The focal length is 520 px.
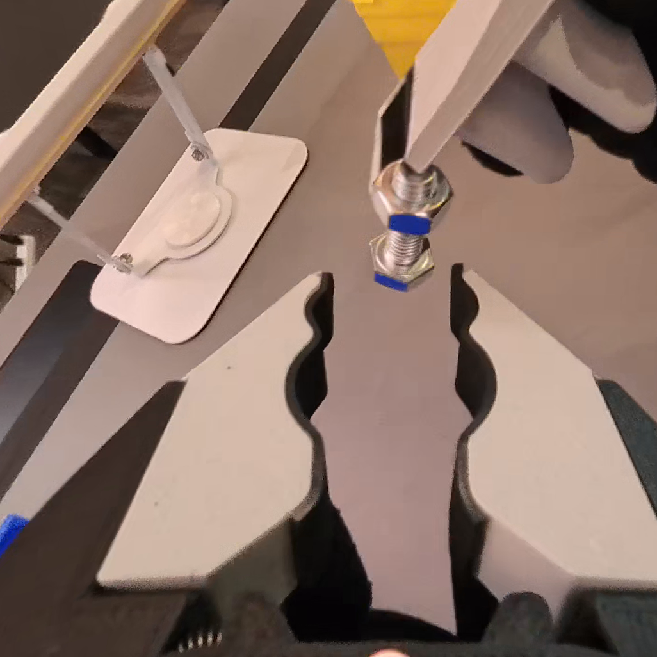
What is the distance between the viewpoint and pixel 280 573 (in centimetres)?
7.1

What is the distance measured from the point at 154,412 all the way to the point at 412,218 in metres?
0.067

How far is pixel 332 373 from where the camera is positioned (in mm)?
378

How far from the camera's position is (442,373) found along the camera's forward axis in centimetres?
33.6

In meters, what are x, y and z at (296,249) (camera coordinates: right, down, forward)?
(-0.022, -0.069, 0.450)

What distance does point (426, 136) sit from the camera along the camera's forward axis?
0.109 metres

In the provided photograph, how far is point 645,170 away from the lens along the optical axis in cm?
18.4

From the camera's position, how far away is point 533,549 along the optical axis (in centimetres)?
6.2

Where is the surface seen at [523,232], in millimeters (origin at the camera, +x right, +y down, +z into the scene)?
(142, -69, 352)

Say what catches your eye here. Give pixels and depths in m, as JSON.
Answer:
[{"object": "bolt", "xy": [404, 209], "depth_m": 0.116}]

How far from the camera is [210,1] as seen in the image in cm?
237.1

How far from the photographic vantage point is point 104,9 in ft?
1.228
